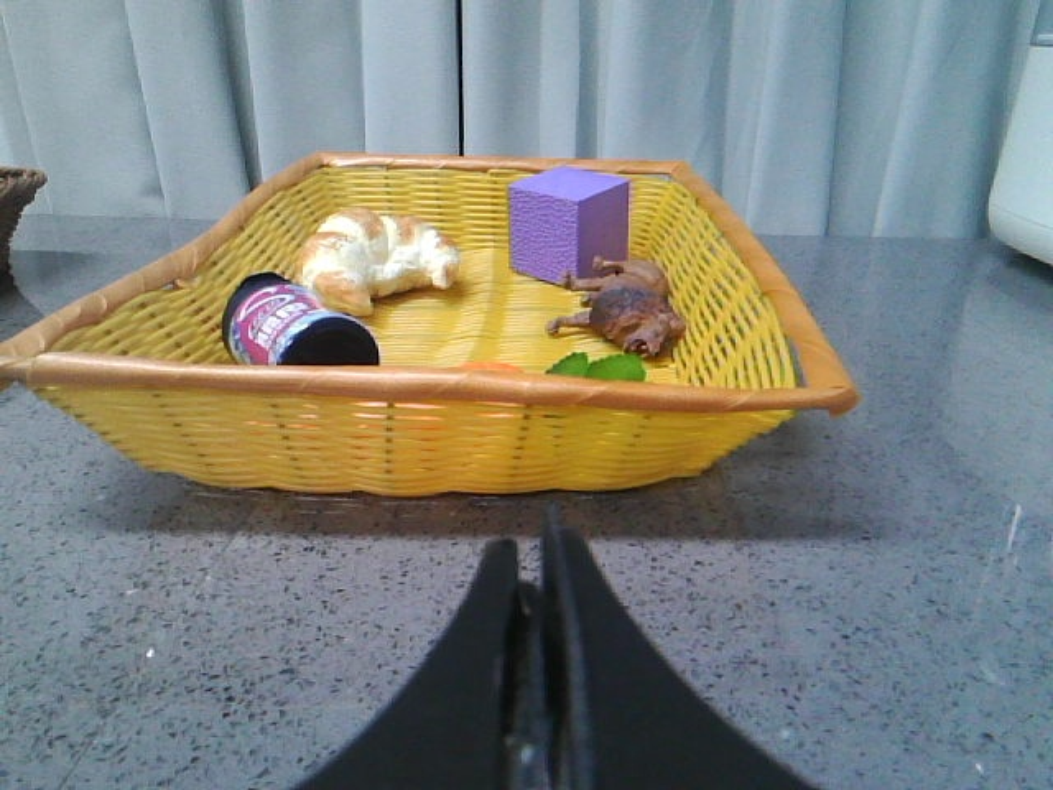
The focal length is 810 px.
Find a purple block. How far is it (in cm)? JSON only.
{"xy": [568, 221], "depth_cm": 50.8}
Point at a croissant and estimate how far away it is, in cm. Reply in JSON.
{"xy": [377, 250], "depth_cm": 49.5}
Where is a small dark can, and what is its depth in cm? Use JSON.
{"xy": [298, 325], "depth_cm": 33.9}
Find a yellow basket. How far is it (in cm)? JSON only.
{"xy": [395, 422], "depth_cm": 26.9}
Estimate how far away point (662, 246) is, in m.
0.560
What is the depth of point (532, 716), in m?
0.092
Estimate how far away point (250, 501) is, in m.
0.313
